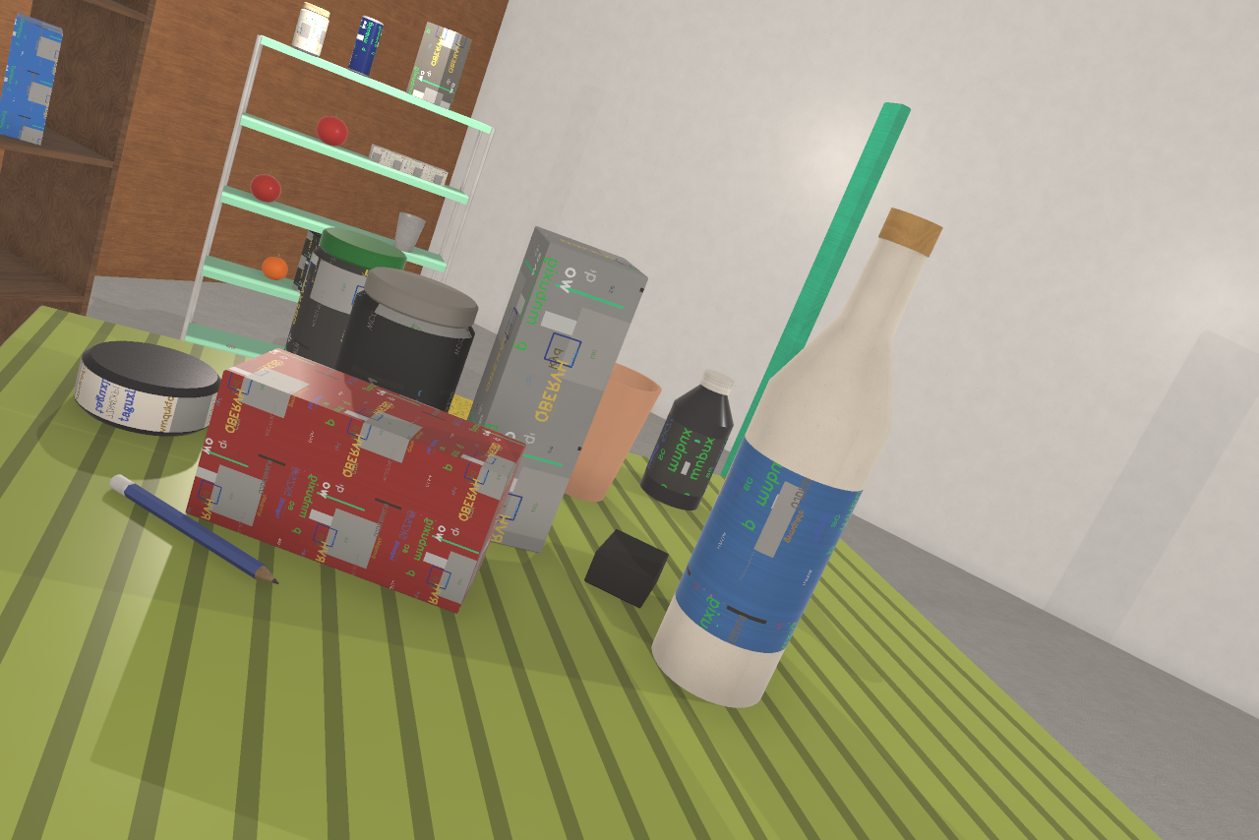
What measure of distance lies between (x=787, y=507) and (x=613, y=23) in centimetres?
407.0

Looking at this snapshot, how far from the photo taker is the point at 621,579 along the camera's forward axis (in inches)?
23.90

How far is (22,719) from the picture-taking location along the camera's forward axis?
33.3 cm

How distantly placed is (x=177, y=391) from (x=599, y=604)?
0.31 m

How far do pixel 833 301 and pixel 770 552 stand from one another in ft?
11.38

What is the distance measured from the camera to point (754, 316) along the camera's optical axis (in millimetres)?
3970

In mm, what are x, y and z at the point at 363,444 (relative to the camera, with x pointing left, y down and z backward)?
(147, 13, -490)

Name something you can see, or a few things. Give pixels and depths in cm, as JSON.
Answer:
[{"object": "pencil", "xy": [192, 528], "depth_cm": 48.1}, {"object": "can", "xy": [147, 389], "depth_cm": 56.1}]

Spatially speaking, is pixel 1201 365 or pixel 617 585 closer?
pixel 617 585

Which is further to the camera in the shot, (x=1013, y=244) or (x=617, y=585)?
(x=1013, y=244)

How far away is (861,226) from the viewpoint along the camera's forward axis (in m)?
3.75

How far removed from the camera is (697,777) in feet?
1.50

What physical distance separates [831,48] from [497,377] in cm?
361.4

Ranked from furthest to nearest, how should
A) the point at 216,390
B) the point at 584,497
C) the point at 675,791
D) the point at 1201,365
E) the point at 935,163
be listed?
the point at 935,163 > the point at 1201,365 > the point at 584,497 > the point at 216,390 > the point at 675,791

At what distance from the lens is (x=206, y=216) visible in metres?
3.35

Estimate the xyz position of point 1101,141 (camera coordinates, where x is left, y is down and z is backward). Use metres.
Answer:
(-1.791, -1.059, -3.371)

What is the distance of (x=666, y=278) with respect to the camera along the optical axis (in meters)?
4.12

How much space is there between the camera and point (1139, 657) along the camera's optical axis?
3490 millimetres
